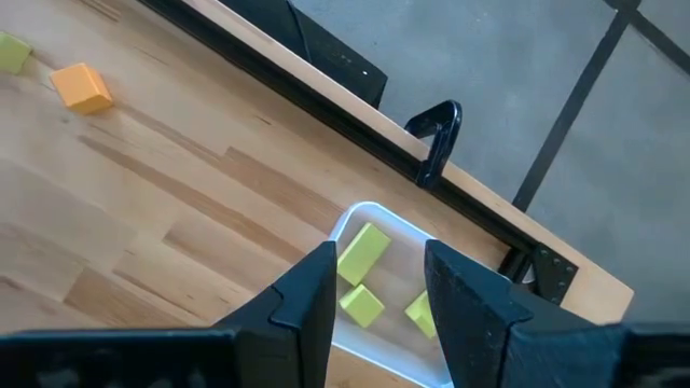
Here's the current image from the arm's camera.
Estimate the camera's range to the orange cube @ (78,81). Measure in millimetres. 295mm
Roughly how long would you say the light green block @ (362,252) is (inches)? 2.4in
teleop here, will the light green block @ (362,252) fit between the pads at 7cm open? Yes
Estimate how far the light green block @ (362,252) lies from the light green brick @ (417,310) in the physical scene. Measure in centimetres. 9.2cm
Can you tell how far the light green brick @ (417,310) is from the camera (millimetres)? 381mm
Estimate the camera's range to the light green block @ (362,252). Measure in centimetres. 36.3cm
